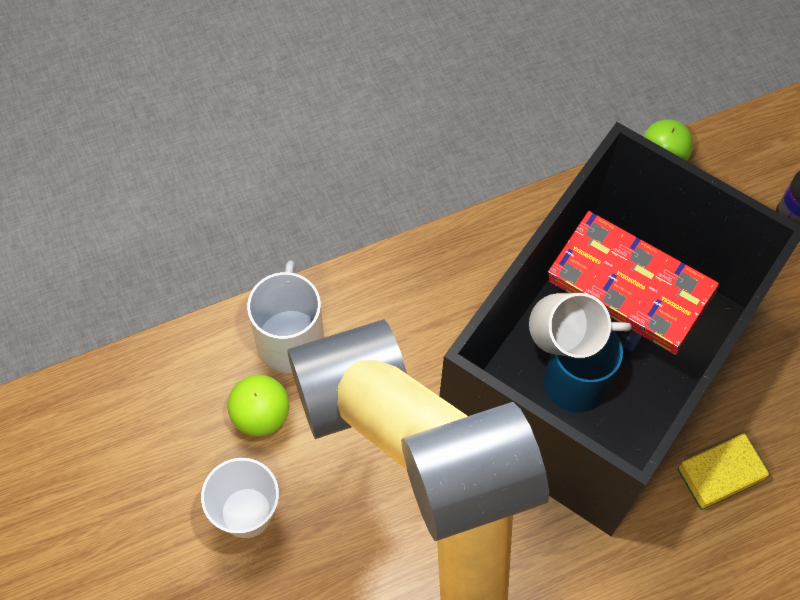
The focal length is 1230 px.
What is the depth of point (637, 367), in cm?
160.2
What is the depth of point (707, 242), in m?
1.57
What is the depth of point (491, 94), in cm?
278.9
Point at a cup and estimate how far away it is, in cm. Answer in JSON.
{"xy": [240, 497], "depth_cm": 152.2}
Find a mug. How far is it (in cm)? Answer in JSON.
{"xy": [284, 316], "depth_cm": 162.6}
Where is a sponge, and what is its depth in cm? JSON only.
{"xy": [722, 471], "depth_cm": 151.5}
